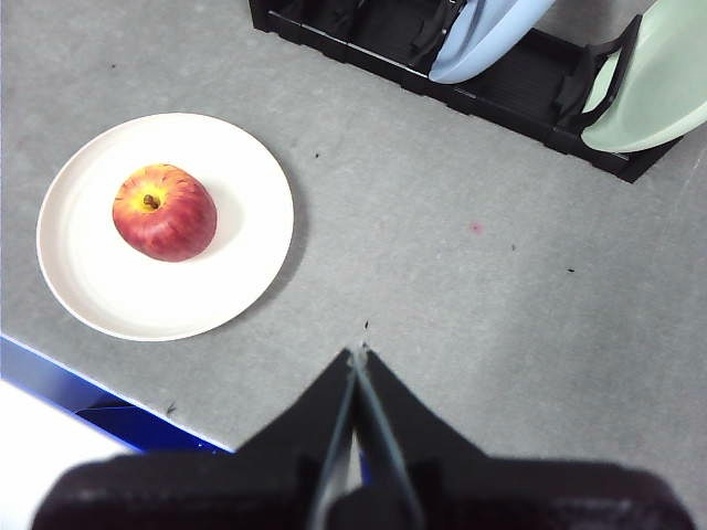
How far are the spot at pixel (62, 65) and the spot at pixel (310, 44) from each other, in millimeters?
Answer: 234 mm.
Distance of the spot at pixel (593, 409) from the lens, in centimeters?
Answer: 39.6 cm.
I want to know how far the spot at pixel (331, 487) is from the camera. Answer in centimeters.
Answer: 9.2 cm.
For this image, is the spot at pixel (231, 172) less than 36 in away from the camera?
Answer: Yes.
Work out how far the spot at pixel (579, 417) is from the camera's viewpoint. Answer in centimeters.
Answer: 39.3 cm.
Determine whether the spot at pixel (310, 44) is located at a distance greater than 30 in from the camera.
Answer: No.
